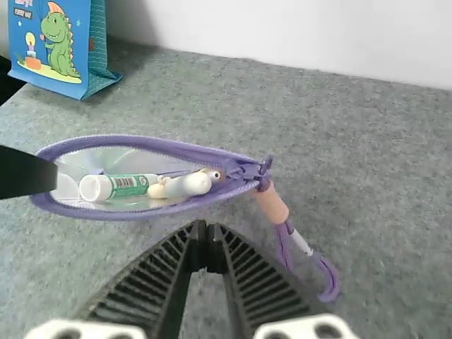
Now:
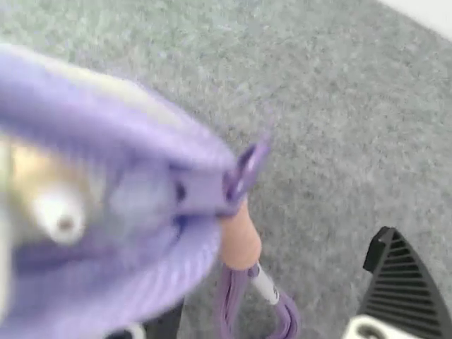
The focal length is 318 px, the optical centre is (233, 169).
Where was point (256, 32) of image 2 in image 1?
[269, 119]
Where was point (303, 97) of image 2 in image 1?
[309, 147]
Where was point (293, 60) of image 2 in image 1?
[297, 127]
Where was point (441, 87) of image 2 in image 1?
[403, 113]
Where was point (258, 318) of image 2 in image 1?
[315, 283]
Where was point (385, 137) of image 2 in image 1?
[372, 155]
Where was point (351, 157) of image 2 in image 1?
[351, 173]
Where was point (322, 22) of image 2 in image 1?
[310, 100]
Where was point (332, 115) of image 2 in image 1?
[331, 152]
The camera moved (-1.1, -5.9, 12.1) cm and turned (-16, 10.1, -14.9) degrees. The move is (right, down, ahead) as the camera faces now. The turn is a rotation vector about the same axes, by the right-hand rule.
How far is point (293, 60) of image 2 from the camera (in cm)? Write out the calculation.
Match in image 1: (297, 127)
Lens distortion: small
With the camera's turn undone = (297, 127) rotated by (16, -10.1, 14.9) degrees = (264, 46)
Shift in x = 264 − 293 = -29 px
Pixels from centre = 264 − 233 = 31 px
Depth = (focal length × move right − pixels from centre × move ahead) / shift = (318 × (-1.1) − 31 × 12.1) / (-29) = (-349.8 − 375.1) / (-29) = -724.9 / (-29) = 25.0 cm
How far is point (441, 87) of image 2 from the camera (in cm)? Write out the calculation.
Match in image 1: (403, 113)
Lens distortion: small
With the camera's turn undone = (403, 113) rotated by (16, -10.1, 14.9) degrees = (365, 64)
Shift in x = 365 − 441 = -76 px
Pixels from centre = 365 − 233 = 132 px
Depth = (focal length × move right − pixels from centre × move ahead) / shift = (318 × (-1.1) − 132 × 12.1) / (-76) = (-349.8 − 1597.2) / (-76) = -1947 / (-76) = 25.6 cm
